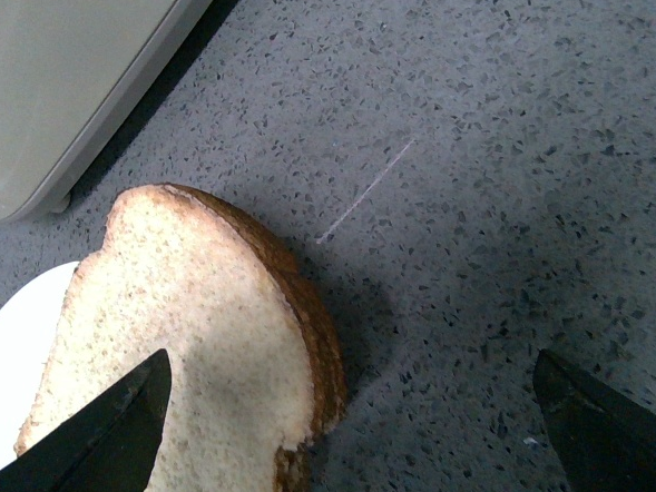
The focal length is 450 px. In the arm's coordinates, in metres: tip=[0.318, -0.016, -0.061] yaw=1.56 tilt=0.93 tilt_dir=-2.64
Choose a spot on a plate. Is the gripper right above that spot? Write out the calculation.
Plate: at (1, 370)
Where the gripper would land: (342, 361)
Offset right in the picture ≈ -0.182 m
Offset up in the picture ≈ -0.002 m
Picture right, in the arm's axes = (cos(yaw), sin(yaw)) = (cos(1.56), sin(1.56)) = (0.011, 1.000)
Picture up, in the arm's axes = (-sin(yaw), cos(yaw)) = (-1.000, 0.011)
Move = offset right × picture right + offset up × picture up = -0.182 × (0.011, 1.000) + (-0.002) × (-1.000, 0.011) = (0.000, -0.182) m
Target = tip + move = (0.318, -0.016) + (0.000, -0.182) = (0.318, -0.198) m
Distance to move = √(0.000² + (-0.182)²) = 0.182 m
Lined up (within 0.02 m)? 0.182 ≥ 0.02, so no
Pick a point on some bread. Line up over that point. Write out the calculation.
Bread: at (197, 325)
Where the gripper would land: (342, 361)
Offset right in the picture ≈ -0.034 m
Offset up in the picture ≈ 0.009 m
Picture right, in the arm's axes = (cos(yaw), sin(yaw)) = (cos(1.56), sin(1.56)) = (0.011, 1.000)
Picture up, in the arm's axes = (-sin(yaw), cos(yaw)) = (-1.000, 0.011)
Move = offset right × picture right + offset up × picture up = -0.034 × (0.011, 1.000) + 0.009 × (-1.000, 0.011) = (-0.009, -0.034) m
Target = tip + move = (0.318, -0.016) + (-0.009, -0.034) = (0.309, -0.050) m
Distance to move = √((-0.009)² + (-0.034)²) = 0.035 m
Already lined up (within 0.02 m)? 0.035 ≥ 0.02, so no
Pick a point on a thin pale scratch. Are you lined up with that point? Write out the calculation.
Thin pale scratch: at (363, 195)
Where the gripper would land: (342, 361)
Offset right in the picture ≈ -0.005 m, ignoring height (the point only appears right of the landing spot because of the viewpoint)
Offset up in the picture ≈ 0.050 m
Picture right, in the arm's axes = (cos(yaw), sin(yaw)) = (cos(1.56), sin(1.56)) = (0.011, 1.000)
Picture up, in the arm's axes = (-sin(yaw), cos(yaw)) = (-1.000, 0.011)
Move = offset right × picture right + offset up × picture up = -0.005 × (0.011, 1.000) + 0.050 × (-1.000, 0.011) = (-0.050, -0.004) m
Target = tip + move = (0.318, -0.016) + (-0.050, -0.004) = (0.268, -0.020) m
Distance to move = √((-0.050)² + (-0.004)²) = 0.050 m
Lined up (within 0.02 m)? 0.050 ≥ 0.02, so no
